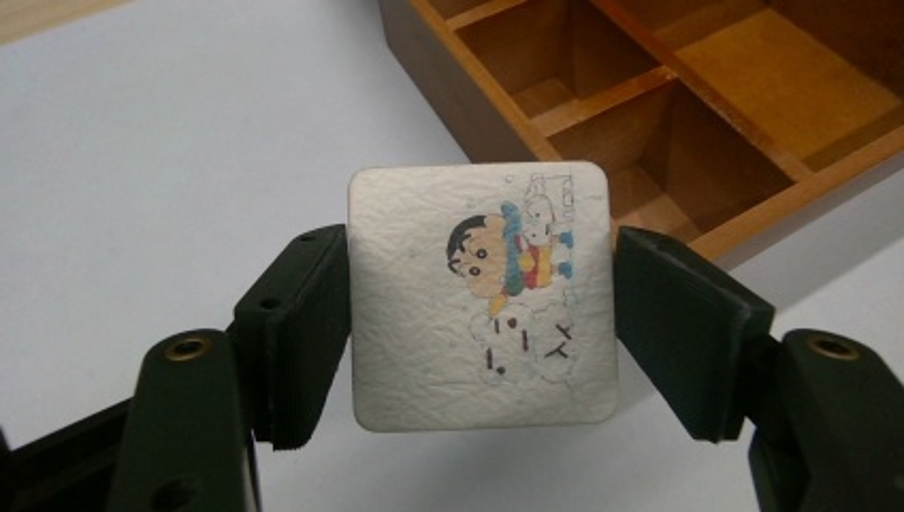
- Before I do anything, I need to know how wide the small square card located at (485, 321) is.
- Approx. 0.052m
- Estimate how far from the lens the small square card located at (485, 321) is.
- Approx. 0.092m
